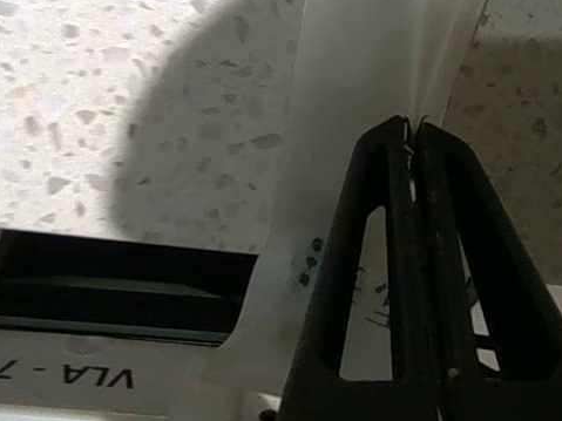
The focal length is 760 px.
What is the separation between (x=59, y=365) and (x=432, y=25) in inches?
10.69

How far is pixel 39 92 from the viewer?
154 millimetres

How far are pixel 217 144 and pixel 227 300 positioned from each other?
257 mm

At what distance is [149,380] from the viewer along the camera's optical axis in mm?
345

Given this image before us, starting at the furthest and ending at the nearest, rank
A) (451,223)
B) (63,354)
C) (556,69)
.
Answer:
(63,354) → (556,69) → (451,223)

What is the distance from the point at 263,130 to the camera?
0.501 feet

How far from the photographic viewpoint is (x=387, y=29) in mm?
132

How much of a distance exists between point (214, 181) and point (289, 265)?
0.077 feet

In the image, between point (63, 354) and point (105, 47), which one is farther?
point (63, 354)

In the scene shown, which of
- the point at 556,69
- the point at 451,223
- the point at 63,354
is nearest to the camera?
the point at 451,223

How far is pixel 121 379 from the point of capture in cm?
34.4

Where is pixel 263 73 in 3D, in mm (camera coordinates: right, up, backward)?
(-3, 27, -148)

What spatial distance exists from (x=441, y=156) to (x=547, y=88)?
1.44 inches

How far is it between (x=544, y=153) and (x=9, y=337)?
29.0 centimetres

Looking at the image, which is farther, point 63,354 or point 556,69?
point 63,354

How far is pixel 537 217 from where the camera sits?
6.12 inches

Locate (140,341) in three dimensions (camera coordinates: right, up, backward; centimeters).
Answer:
(-6.6, -6.1, -37.0)

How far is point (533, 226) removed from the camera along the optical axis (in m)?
0.16

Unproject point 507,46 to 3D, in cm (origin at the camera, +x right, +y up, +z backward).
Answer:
(4.3, 3.2, -14.0)

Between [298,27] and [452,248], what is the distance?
2.38 inches

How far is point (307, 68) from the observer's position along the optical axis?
0.466 feet

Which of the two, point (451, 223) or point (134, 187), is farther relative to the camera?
point (134, 187)

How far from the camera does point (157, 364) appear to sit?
0.35 meters
